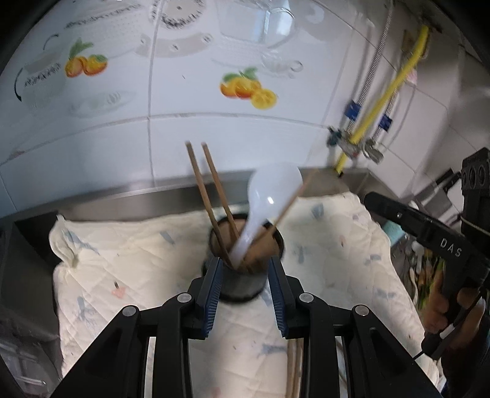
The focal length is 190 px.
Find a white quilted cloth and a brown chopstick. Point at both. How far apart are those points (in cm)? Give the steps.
White quilted cloth: at (114, 265), depth ≈ 27.0 cm
Brown chopstick: at (220, 189), depth ≈ 25.9 cm
Difference in the image plane ≈ 23.6 cm
Depth difference = 27.0 - 25.9 = 1.1 cm
Straight-line distance = √(difference in the image plane² + depth difference²) = √(23.6² + 1.1²) = 23.6 cm
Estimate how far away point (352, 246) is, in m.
0.427
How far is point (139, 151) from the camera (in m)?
0.242
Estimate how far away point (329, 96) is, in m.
0.300
